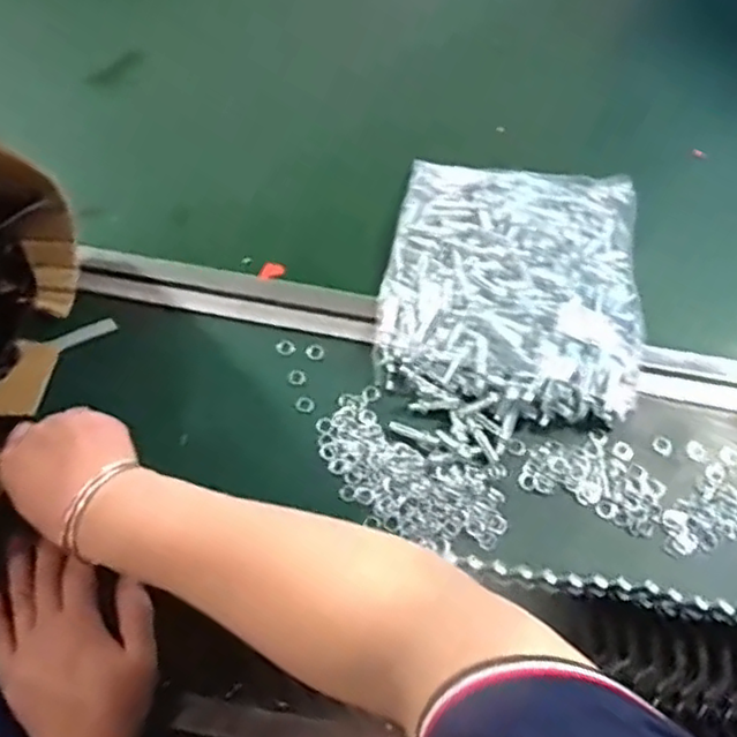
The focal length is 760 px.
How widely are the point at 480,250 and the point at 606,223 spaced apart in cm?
11.9

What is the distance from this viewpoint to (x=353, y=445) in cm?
55.1

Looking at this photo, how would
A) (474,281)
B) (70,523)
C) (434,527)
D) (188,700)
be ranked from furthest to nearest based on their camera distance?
(474,281), (434,527), (188,700), (70,523)

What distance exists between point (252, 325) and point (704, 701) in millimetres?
401

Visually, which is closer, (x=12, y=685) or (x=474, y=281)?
(x=12, y=685)

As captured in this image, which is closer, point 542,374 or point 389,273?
point 542,374

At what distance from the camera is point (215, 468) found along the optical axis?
0.551m

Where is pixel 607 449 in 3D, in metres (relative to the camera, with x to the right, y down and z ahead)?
(0.174, 0.059, 0.554)

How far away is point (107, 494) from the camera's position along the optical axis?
424mm

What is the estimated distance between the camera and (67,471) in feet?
1.436

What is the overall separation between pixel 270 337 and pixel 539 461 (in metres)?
0.223

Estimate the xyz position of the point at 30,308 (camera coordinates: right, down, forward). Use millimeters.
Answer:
(-253, -45, 566)

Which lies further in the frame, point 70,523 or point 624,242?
point 624,242

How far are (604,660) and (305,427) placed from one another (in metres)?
0.254

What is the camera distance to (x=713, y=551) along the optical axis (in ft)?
1.712

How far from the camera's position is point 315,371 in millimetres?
581

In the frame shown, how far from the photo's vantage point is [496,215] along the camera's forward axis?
2.032 feet

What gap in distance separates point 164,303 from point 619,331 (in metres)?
0.354

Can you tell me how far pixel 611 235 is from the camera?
629 mm

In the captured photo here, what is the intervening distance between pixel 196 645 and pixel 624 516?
0.302m

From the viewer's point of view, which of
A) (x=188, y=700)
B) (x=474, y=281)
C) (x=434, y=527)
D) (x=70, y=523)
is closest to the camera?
(x=70, y=523)

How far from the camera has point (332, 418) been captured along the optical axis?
0.562 m

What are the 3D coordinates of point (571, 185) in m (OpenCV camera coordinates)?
(0.169, -0.153, 0.633)
